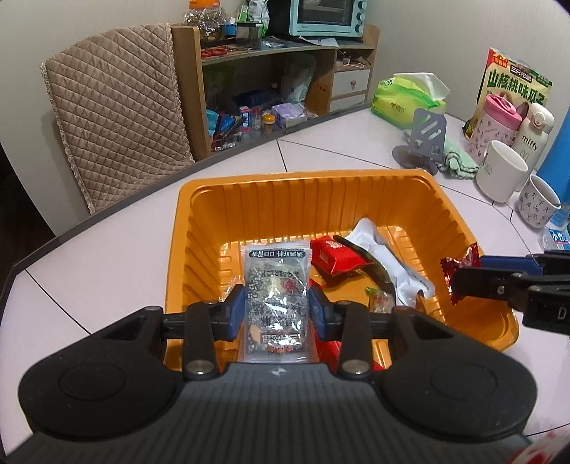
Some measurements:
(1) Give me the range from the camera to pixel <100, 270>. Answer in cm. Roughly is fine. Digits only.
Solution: 25
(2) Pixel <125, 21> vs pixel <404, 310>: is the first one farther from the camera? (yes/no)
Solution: yes
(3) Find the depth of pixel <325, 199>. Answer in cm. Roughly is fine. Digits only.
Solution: 27
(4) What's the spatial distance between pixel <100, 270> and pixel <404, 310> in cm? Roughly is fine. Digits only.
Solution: 30
